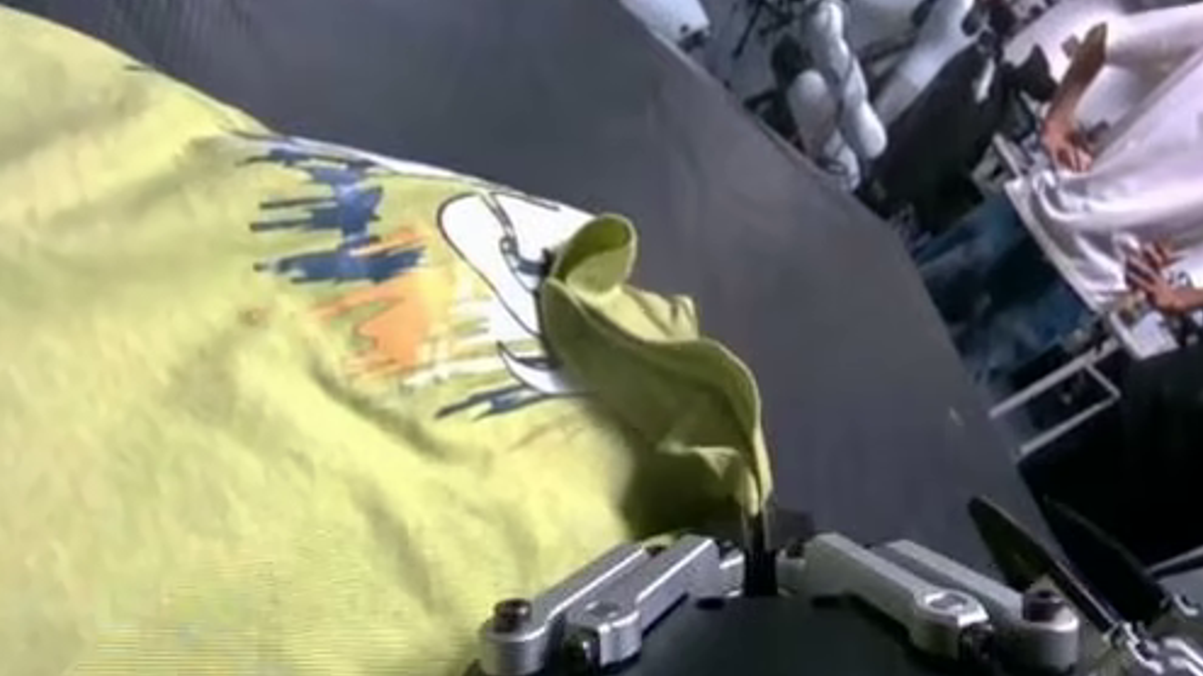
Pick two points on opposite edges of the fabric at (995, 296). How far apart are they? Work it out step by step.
Actual size ≈ 34.3 cm
Opposite edges: (948, 233), (1040, 356)
Size in the image = sqrt((1040 - 948)^2 + (356 - 233)^2) = 154 px
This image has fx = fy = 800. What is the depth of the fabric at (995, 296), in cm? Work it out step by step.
Distance = focal length * actual size / size in the image = 800 * 34.3 / 154 = 178.2 cm
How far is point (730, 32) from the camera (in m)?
3.85
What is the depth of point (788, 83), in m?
2.09
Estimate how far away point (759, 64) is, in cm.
395.7
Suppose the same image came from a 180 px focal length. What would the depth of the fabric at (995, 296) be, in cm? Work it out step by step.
Distance = focal length * actual size / size in the image = 180 * 34.3 / 154 = 40.1 cm
